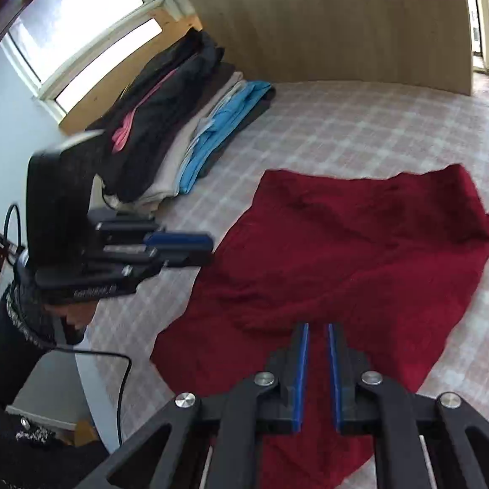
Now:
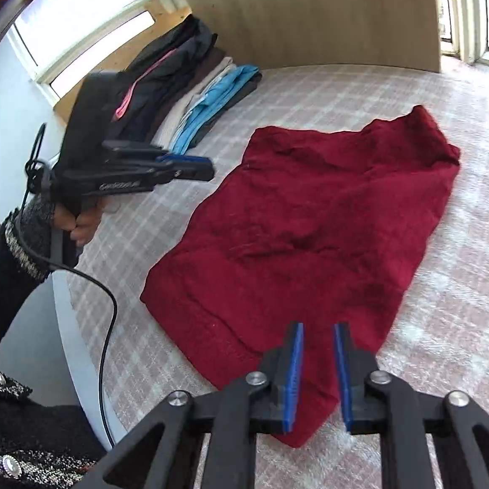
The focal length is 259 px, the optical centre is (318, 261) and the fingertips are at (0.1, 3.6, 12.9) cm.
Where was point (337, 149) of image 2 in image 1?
[356, 208]
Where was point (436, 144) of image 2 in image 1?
[471, 218]
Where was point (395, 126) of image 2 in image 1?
[424, 184]
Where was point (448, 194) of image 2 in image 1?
[477, 280]
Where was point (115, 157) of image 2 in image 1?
[95, 241]
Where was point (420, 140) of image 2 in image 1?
[452, 209]
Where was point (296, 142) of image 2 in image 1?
[309, 194]
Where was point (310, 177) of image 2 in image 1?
[324, 241]
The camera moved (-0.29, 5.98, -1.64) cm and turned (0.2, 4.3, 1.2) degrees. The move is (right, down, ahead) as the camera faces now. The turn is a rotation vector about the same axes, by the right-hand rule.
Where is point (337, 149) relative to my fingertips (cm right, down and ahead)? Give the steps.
Match in image 1: (356, 208)
Lens distortion: too large to triangulate
Estimated depth ≈ 22.1 cm
Right of the camera ≈ 1.7 cm
Down from the camera ≈ -10.2 cm
Offset = (right, down, depth) − fingertips = (1.7, -10.2, 22.1) − (0.1, 3.6, 12.9) = (1.6, -13.8, 9.2) cm
Is that point where the fingertips would close? no
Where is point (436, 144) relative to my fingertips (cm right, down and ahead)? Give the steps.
Match in image 1: (471, 218)
Lens distortion: too large to triangulate
Estimated depth ≈ 17.6 cm
Right of the camera ≈ 9.4 cm
Down from the camera ≈ -9.3 cm
Offset = (right, down, depth) − fingertips = (9.4, -9.3, 17.6) − (0.1, 3.6, 12.9) = (9.3, -12.9, 4.7) cm
Is that point where the fingertips would close? no
